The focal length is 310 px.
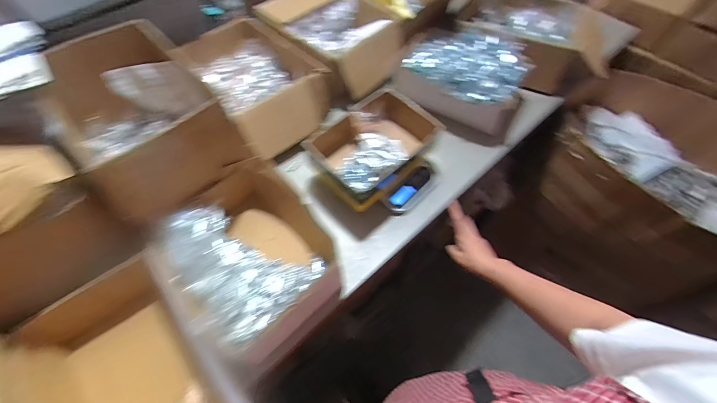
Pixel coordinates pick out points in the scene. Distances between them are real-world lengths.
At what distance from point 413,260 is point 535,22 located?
1.057 metres

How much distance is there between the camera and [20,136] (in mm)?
612

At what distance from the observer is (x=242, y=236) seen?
2.129 feet

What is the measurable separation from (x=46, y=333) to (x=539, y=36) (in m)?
1.351

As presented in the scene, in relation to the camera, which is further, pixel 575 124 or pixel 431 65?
pixel 575 124

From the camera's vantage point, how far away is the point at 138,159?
0.601 m

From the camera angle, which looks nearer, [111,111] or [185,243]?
[185,243]

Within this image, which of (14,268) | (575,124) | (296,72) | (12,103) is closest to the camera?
(14,268)

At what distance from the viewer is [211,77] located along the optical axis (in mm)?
798

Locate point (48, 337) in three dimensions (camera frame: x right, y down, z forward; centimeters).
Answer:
(-46.1, 20.3, 46.8)

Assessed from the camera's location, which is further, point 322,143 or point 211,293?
point 322,143

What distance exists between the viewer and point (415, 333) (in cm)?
158.5

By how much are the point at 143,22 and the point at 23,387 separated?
61.3 centimetres

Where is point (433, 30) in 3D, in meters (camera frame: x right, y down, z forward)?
(0.199, -0.453, 0.836)

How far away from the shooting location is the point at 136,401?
504mm

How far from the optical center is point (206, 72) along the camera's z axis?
81.4cm

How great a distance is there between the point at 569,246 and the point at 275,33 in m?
1.147

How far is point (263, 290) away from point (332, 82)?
21.17 inches

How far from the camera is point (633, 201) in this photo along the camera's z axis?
0.840 meters

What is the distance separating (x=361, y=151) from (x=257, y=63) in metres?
0.421

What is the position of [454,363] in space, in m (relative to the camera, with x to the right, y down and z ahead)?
(0.461, 0.780, 1.516)

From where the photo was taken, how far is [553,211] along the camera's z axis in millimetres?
1082

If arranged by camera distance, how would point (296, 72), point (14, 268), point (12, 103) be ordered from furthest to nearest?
point (296, 72) > point (12, 103) > point (14, 268)
